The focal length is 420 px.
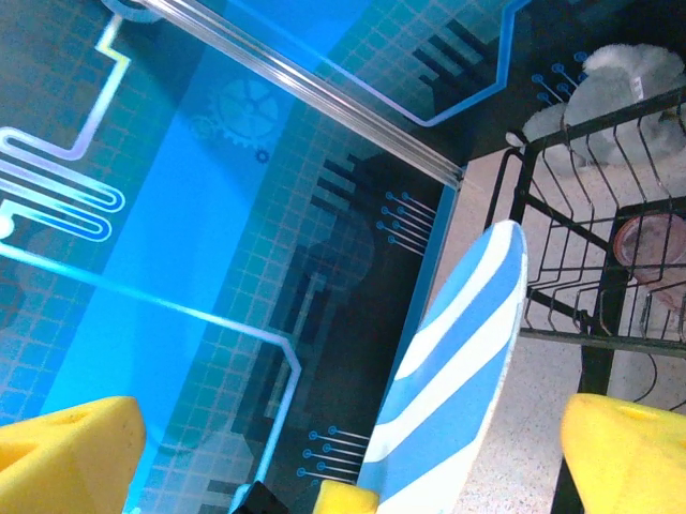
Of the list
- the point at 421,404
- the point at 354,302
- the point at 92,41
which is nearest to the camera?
the point at 421,404

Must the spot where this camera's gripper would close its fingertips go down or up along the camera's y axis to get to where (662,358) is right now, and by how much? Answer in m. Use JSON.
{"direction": "down", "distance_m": 0.072}

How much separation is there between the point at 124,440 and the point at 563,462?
23.06 inches

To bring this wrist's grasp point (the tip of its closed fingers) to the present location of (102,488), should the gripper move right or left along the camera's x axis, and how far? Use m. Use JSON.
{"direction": "left", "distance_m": 0.048}

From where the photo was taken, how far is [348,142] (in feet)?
2.995

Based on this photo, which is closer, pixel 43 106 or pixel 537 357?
pixel 537 357

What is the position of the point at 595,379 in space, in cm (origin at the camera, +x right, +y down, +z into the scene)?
(29.4, 13.9, 48.7)

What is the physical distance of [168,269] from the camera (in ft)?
2.423

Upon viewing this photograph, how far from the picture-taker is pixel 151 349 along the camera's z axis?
718mm

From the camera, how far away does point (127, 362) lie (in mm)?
700

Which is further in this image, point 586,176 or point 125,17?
point 125,17

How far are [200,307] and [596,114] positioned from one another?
2.269 feet

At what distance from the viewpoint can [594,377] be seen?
1.598ft

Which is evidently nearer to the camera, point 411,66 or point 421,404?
point 421,404

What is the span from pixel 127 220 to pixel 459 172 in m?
0.724

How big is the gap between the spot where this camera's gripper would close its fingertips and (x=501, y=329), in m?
0.089

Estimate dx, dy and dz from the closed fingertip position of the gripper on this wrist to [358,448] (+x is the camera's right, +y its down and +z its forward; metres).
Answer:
(0.028, 0.363, 0.796)

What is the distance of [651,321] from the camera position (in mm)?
488

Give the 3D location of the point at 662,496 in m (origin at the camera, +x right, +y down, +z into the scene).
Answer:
(0.049, 0.037, 0.065)

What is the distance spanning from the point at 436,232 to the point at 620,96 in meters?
0.508

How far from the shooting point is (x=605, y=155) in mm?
609

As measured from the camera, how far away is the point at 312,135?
0.875 meters

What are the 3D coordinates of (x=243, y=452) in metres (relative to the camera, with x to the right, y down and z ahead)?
(-0.188, 0.358, 0.781)

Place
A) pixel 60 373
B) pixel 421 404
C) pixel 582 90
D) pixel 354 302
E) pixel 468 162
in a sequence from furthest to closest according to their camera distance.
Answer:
pixel 468 162 > pixel 354 302 > pixel 60 373 > pixel 582 90 > pixel 421 404

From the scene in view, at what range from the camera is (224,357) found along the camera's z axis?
0.774 meters

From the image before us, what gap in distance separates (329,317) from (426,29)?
55.1 cm

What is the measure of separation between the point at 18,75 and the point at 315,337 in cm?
66.7
